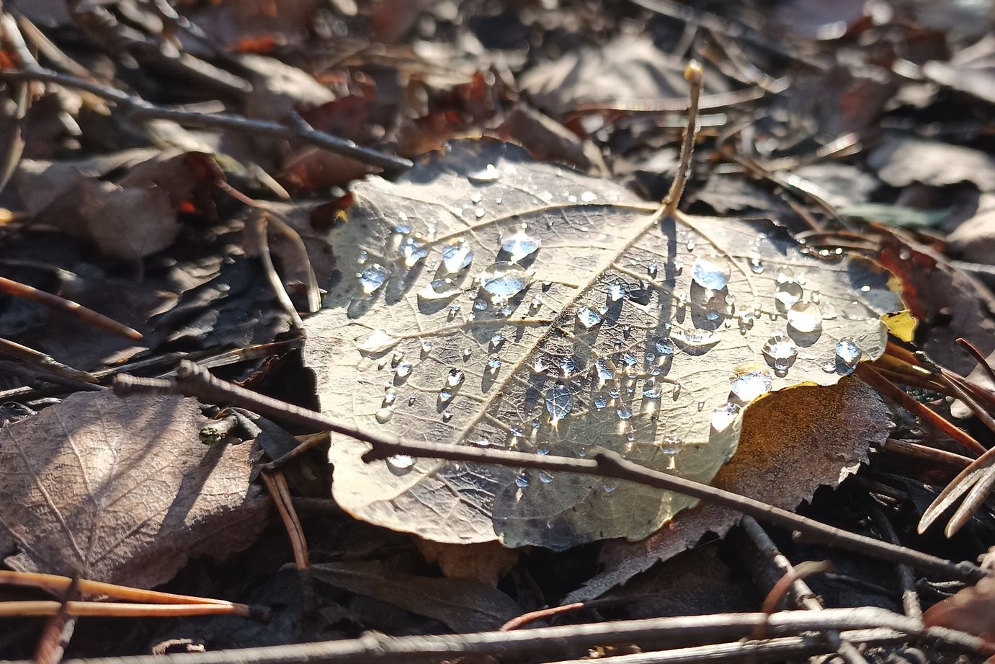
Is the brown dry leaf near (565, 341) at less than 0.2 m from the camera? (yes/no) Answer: yes
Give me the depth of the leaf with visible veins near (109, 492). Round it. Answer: 0.09 m
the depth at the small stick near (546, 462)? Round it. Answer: 0.08 m
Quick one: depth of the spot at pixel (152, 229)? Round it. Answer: 0.13 m
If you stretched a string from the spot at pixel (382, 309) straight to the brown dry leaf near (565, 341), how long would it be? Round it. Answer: 0.02 m
